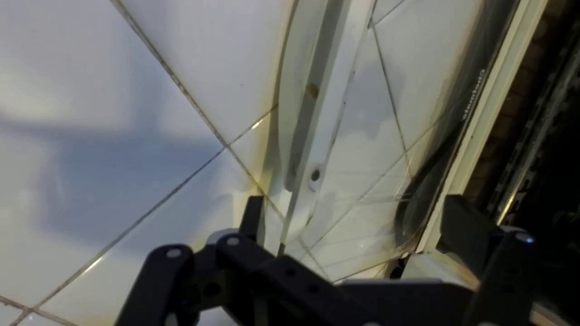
Question: Give me the depth of point (186, 55). Measure in millimetres. Answer in a sentence.
Answer: It's 139 mm away.

Question: Depth comparison between point (167, 100) and point (9, 87): which is farther? Answer in a sentence.
Answer: Point (167, 100) is the more distant one.

Question: What is the distance between the camera and point (474, 218), in millimetres? Tell me briefly.
Answer: Looks like 132 mm.

